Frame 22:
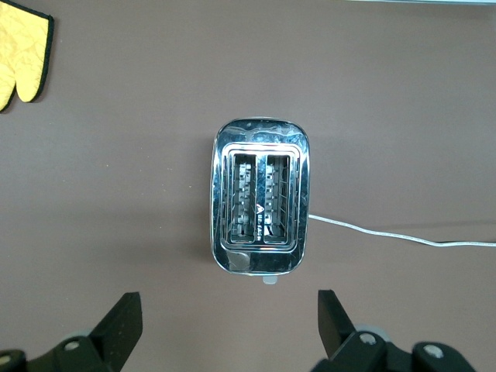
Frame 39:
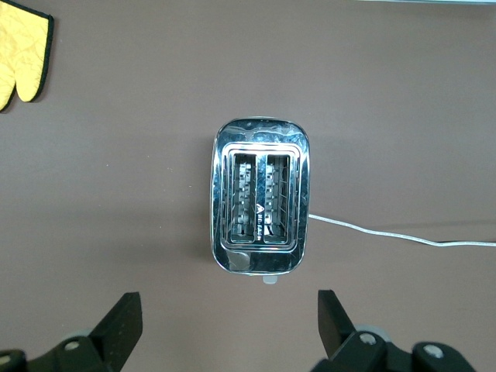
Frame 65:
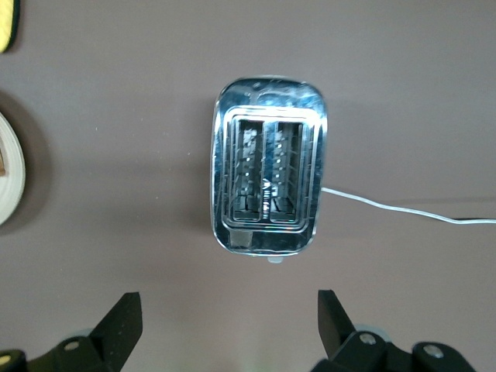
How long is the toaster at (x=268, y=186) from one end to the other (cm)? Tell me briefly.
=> Looks like 24.2cm.
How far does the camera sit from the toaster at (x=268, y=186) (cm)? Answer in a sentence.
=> The camera is 42.5cm from the toaster at (x=268, y=186).
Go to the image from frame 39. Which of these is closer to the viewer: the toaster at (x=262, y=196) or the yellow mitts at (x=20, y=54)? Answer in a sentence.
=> The toaster is the nearer one.
